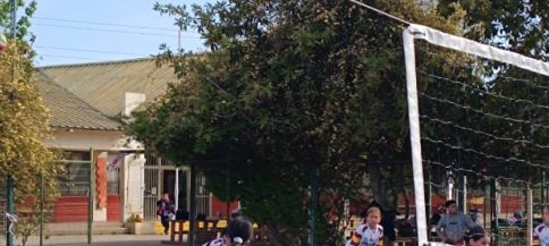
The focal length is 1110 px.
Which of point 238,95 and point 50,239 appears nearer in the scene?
point 238,95

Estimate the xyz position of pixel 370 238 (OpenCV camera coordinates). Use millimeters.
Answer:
(1495, 1805, 17293)

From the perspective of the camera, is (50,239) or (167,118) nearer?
(167,118)

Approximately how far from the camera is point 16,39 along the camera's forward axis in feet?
98.3

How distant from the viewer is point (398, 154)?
24668 millimetres

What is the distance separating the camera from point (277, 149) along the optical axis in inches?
1020

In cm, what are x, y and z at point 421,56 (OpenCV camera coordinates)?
(294, -134, 2227)

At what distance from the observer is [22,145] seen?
2825cm

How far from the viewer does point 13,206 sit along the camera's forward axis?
94.9 feet

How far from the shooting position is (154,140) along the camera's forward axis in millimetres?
27164

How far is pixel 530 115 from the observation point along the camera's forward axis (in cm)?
2206

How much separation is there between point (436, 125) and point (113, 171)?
22.5 metres

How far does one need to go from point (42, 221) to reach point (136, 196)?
14.7 m

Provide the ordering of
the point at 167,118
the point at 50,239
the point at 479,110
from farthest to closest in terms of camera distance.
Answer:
the point at 50,239 > the point at 167,118 > the point at 479,110

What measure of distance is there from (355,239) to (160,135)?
10.4 metres

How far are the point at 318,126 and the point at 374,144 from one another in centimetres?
140

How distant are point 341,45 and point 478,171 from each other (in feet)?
13.1

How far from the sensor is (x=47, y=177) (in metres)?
29.3

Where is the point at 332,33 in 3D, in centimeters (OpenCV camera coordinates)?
(125, -192, 2385)

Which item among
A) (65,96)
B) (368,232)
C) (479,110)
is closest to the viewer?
(368,232)

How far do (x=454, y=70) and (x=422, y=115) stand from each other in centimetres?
130

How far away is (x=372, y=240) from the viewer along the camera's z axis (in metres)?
17.3

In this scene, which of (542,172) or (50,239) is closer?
(542,172)
